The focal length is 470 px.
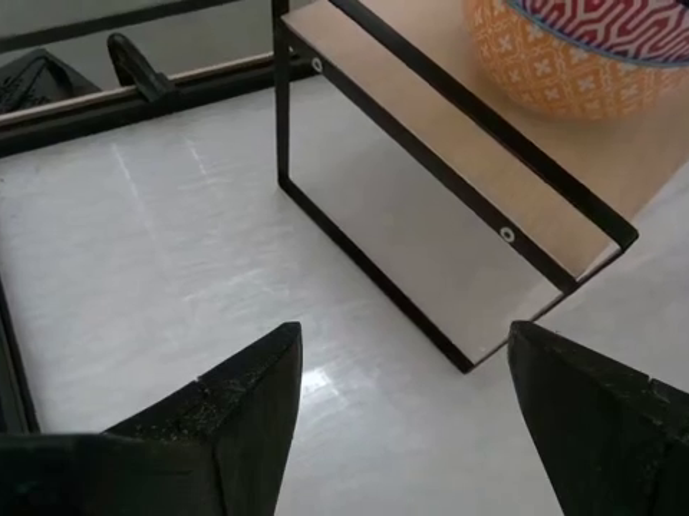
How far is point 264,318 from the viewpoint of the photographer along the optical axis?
0.319m

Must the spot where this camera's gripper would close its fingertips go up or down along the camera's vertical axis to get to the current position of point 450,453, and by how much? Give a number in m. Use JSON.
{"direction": "down", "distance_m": 0.104}

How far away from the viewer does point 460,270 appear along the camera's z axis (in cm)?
35.1

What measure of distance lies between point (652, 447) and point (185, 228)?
1.083 feet

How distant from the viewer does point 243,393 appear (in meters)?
0.070

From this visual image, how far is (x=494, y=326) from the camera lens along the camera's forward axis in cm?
33.2

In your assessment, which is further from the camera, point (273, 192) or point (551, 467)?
point (273, 192)

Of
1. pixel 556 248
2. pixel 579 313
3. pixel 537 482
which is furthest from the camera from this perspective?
pixel 579 313

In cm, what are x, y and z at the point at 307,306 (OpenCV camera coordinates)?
(-2.5, 3.4, 32.7)

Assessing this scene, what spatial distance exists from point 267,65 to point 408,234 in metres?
0.202

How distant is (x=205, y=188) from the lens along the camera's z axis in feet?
1.194

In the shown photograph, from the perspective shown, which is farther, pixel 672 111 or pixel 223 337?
pixel 223 337

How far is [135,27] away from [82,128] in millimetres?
1600

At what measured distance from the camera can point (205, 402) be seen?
0.068m

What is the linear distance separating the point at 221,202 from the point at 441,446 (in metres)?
0.235

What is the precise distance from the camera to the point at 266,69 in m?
0.414

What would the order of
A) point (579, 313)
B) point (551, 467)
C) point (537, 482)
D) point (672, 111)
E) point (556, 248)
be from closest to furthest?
point (551, 467) → point (556, 248) → point (672, 111) → point (537, 482) → point (579, 313)

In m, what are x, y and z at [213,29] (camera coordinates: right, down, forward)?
(-0.481, -0.841, 1.729)

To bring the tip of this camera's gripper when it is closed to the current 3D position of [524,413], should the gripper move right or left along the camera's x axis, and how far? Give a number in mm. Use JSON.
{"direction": "right", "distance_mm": 23}

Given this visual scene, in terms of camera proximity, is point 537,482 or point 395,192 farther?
point 395,192

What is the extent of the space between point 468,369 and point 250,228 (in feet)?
0.613

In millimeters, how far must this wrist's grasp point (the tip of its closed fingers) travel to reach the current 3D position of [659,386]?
52

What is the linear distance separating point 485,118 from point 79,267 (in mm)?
280

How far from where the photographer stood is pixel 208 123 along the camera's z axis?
395 millimetres

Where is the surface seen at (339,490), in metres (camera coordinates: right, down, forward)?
(-0.003, 0.139, 0.274)

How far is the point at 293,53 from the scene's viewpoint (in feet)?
0.888

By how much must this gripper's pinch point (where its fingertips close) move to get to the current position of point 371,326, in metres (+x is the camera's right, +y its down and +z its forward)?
(0.004, 0.028, 0.217)
